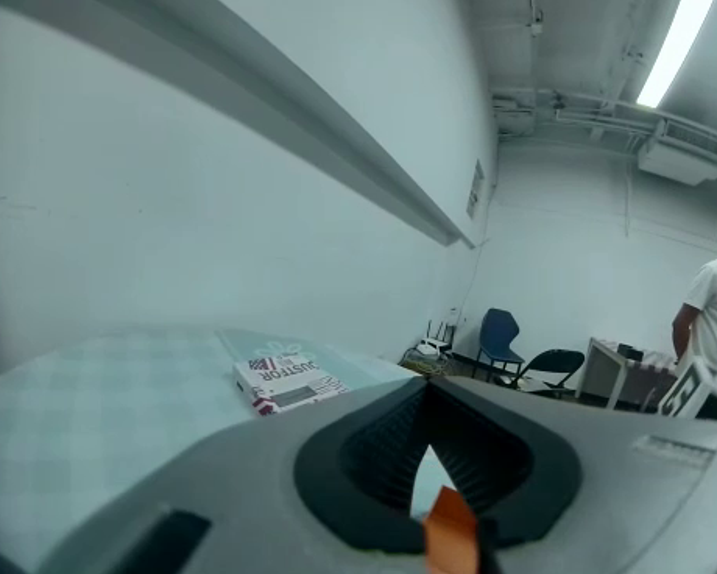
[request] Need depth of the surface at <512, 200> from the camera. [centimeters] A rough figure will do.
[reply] 237 cm
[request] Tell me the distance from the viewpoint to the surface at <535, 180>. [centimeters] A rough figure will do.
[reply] 219 cm
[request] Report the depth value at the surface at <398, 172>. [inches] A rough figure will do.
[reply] 41 in
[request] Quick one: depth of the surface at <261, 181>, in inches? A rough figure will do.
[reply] 28 in
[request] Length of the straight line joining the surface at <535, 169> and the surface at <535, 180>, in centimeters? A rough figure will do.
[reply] 16 cm
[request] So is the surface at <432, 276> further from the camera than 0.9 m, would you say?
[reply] yes
